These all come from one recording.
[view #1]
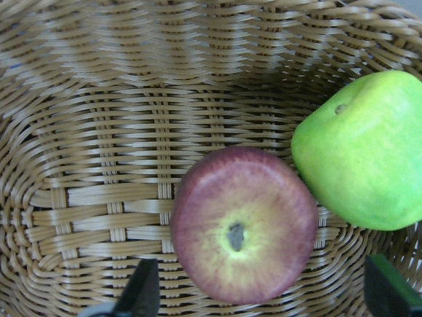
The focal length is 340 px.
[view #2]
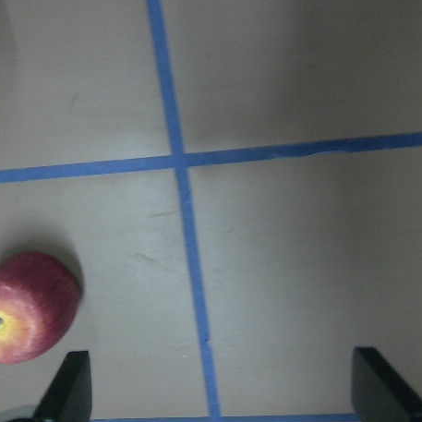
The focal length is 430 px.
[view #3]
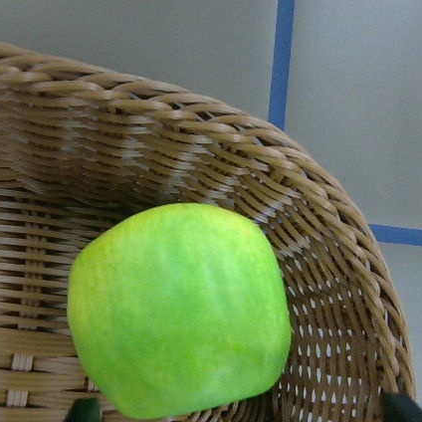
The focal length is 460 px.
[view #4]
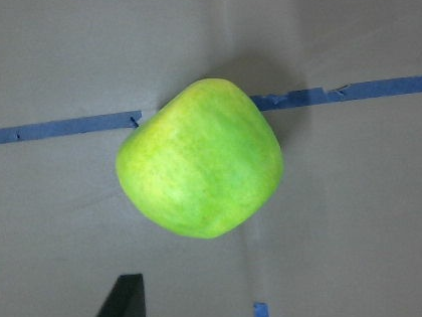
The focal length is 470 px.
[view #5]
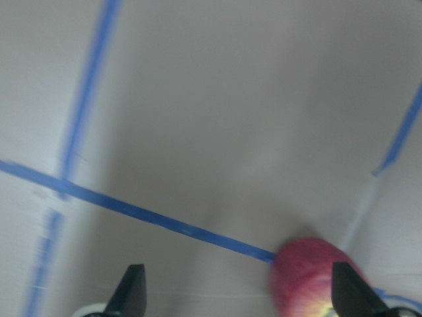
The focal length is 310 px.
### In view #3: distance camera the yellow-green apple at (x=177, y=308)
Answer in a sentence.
Measured from the camera, the yellow-green apple at (x=177, y=308) is 161 millimeters away.

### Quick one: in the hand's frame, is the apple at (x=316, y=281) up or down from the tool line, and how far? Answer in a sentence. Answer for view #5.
In the wrist view, the vertical jog that puts the tool tip in line with the apple at (x=316, y=281) is 40 millimeters down.

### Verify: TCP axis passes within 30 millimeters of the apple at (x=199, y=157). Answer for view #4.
No

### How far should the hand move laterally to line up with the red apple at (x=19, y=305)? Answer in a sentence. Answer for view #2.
The off-center distance of the red apple at (x=19, y=305) from the gripper centerline is 127 millimeters to the left.

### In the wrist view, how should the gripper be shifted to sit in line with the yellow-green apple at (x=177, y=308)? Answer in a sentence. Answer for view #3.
Aligning the claw with the yellow-green apple at (x=177, y=308) in the end effector's frame takes 21 millimeters to the left and 33 millimeters up.

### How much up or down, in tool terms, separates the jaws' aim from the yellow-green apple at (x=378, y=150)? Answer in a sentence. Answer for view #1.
On the wrist cam picture, the yellow-green apple at (x=378, y=150) is away from where the fingers aim, vertically, by 53 millimeters up.

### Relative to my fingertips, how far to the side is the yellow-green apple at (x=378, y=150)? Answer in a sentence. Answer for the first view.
Taken left-right from the claw, the yellow-green apple at (x=378, y=150) is located 57 millimeters to the right.

